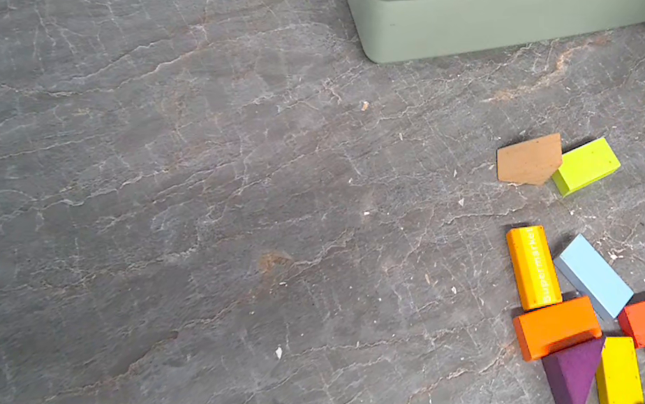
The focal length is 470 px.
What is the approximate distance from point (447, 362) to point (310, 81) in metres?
0.238

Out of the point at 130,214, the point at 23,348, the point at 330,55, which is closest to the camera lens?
the point at 23,348

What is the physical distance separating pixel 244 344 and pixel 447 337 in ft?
0.445

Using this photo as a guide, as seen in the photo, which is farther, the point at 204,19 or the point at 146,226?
the point at 204,19

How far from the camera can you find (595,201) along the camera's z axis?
0.361 metres

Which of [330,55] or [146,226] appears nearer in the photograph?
[146,226]

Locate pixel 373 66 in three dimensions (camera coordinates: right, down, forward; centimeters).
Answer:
(4.7, -11.3, 41.4)

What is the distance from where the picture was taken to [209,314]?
0.345m

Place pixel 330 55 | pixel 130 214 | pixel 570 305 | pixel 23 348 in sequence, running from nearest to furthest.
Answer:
pixel 570 305, pixel 23 348, pixel 130 214, pixel 330 55

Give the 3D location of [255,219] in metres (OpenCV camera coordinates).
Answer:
(-0.043, 0.011, 0.367)

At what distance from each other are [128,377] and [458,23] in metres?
0.324

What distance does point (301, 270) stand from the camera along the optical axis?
0.353 metres

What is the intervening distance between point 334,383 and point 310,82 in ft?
0.732

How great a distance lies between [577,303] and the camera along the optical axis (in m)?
0.316

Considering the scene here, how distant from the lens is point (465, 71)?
0.411 metres

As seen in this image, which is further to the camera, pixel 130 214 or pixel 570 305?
pixel 130 214

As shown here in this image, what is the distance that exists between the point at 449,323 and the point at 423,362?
32 millimetres

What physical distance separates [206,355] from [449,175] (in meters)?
0.210

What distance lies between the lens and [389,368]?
0.325 meters

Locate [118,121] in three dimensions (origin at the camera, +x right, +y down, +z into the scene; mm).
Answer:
(-142, -57, 398)

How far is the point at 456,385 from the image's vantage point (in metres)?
0.319

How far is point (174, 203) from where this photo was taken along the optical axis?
1.225 feet

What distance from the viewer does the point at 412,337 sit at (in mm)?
331
